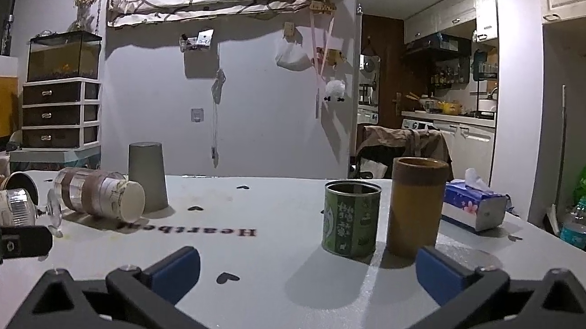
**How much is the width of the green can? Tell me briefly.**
The width across the green can works out to 6.7 cm.

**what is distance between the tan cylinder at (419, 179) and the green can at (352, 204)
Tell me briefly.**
Straight-line distance, the tan cylinder at (419, 179) to the green can at (352, 204): 8.6 cm.

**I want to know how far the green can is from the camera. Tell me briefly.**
The green can lies at roughly 39.5 cm from the camera.

